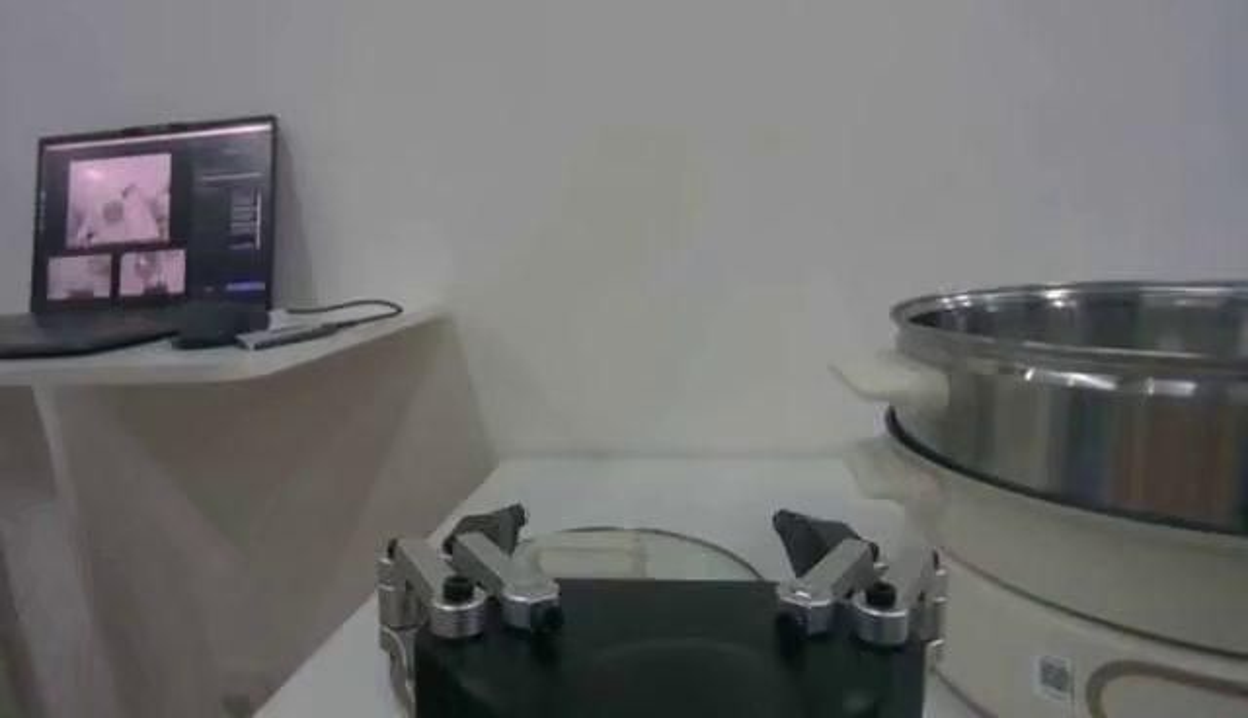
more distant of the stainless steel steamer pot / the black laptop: The black laptop
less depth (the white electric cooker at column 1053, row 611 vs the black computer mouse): The white electric cooker
